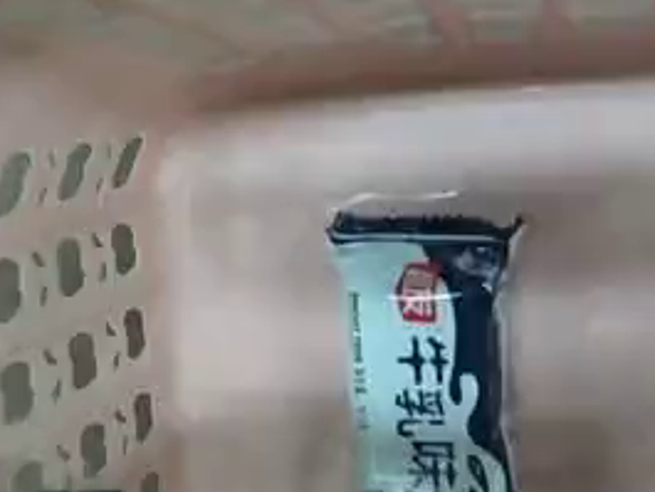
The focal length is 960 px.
Input: Give me the depth of the packet at 428,389. In centimeters, please.
Output: 23.6 centimeters
Input: Looking from the camera, how much further away is the surface at 327,288 than the surface at 67,223, in centimeters?
Output: 3.6 centimeters
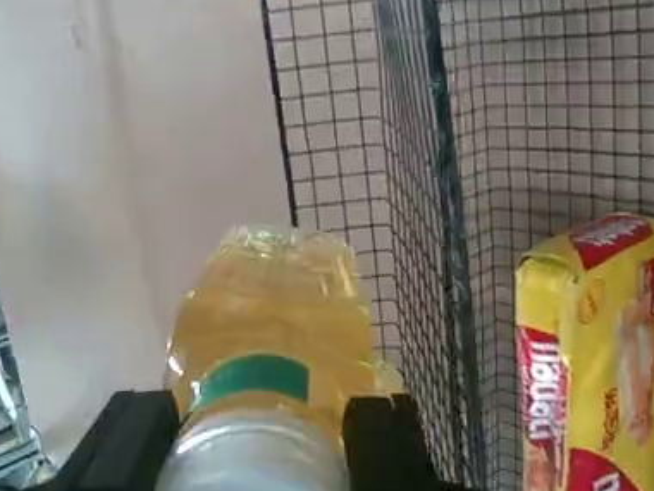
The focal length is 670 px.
Input: Give me the depth of the bottle at 264,412. In centimeters, please.
Output: 12.3 centimeters
Input: Looking from the camera, how much further away is the surface at 238,212 than the surface at 455,35, in centimeters?
Output: 23.7 centimeters
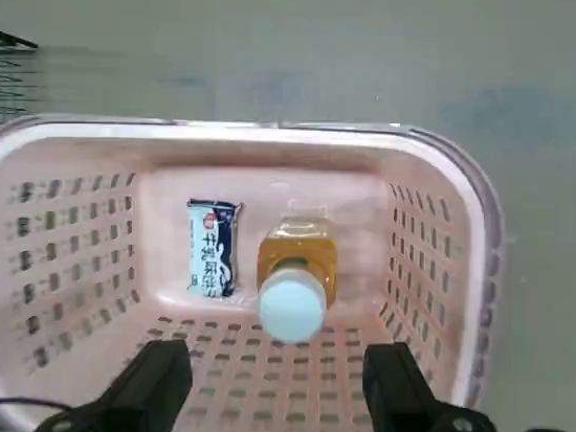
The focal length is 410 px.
Input: Give me the depth of the pink basket at 30,273. In centimeters, please.
Output: 26.8 centimeters
